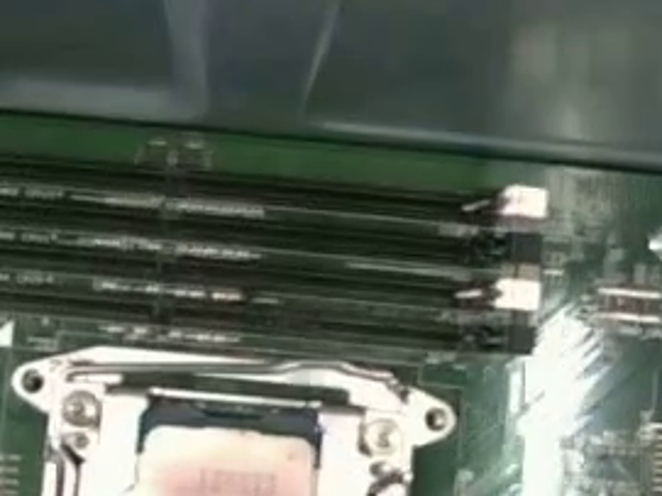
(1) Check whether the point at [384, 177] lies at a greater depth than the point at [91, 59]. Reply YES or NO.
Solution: YES
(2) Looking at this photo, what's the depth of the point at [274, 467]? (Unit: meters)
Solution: 0.217
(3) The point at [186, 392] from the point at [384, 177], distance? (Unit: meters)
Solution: 0.069
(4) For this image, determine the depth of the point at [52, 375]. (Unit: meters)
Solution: 0.220
